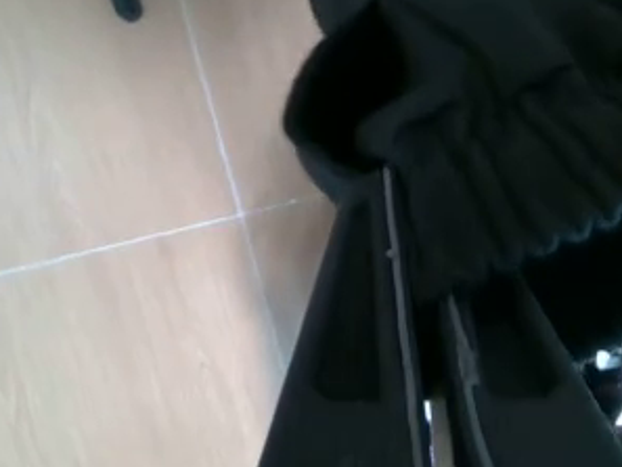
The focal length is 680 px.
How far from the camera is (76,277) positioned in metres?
1.299

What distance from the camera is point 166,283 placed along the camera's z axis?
51.20 inches

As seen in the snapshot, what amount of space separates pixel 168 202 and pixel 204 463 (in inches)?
20.77

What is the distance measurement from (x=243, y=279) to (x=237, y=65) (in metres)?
0.390

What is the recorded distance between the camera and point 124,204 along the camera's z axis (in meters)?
1.271

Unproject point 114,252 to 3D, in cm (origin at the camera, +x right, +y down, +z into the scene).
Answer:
(-36.2, 3.3, 128.9)

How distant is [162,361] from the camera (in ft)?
4.368

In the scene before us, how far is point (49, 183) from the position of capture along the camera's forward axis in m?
1.263

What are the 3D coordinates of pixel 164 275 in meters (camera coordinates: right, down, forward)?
(-0.272, 0.077, 1.298)

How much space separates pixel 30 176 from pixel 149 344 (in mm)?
375

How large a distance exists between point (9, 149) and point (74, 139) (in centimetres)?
11.7

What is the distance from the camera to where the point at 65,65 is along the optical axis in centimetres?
122.0

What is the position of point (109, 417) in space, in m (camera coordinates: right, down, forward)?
(-0.388, 0.356, 1.356)

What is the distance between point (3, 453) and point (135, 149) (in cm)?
65.6

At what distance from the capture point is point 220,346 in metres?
1.325

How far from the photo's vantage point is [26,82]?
122.8 cm

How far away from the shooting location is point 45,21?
120.6 cm
